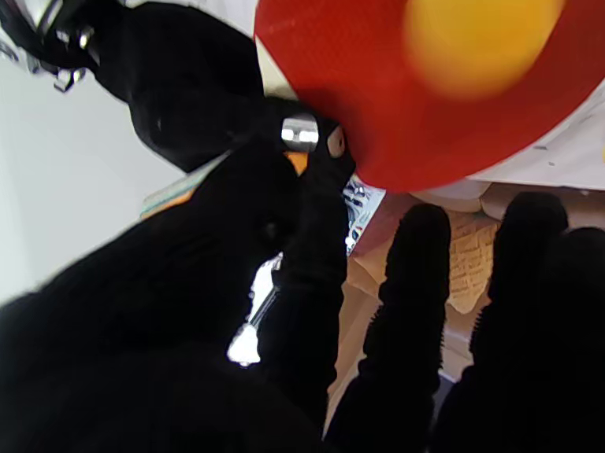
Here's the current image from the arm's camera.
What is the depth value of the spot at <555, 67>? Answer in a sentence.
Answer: In this image, the depth of the spot at <555, 67> is roughly 17 centimeters.
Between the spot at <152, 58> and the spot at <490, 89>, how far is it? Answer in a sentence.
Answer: Measured in 3D, the distance from the spot at <490, 89> to the spot at <152, 58> is 15 centimeters.
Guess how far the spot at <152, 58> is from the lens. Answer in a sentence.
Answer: The spot at <152, 58> lies at roughly 20 centimeters from the camera.
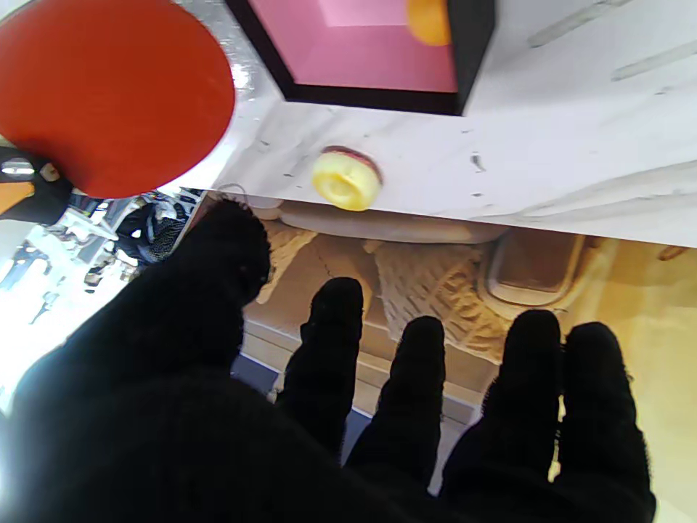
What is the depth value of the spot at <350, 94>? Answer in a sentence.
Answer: In this image, the depth of the spot at <350, 94> is roughly 25 centimeters.
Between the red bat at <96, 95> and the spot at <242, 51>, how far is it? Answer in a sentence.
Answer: Measured in 3D, the distance from the spot at <242, 51> to the red bat at <96, 95> is 15 centimeters.
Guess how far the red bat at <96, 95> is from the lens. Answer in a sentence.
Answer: The red bat at <96, 95> lies at roughly 27 centimeters from the camera.
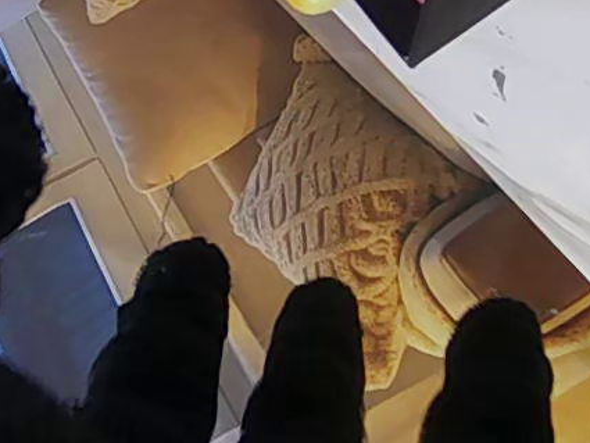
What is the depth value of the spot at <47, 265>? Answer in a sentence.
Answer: In this image, the depth of the spot at <47, 265> is roughly 65 centimeters.
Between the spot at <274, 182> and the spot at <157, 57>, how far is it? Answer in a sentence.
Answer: Measured in 3D, the distance from the spot at <157, 57> to the spot at <274, 182> is 20 centimeters.
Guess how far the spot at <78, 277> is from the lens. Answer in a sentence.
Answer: The spot at <78, 277> lies at roughly 64 centimeters from the camera.
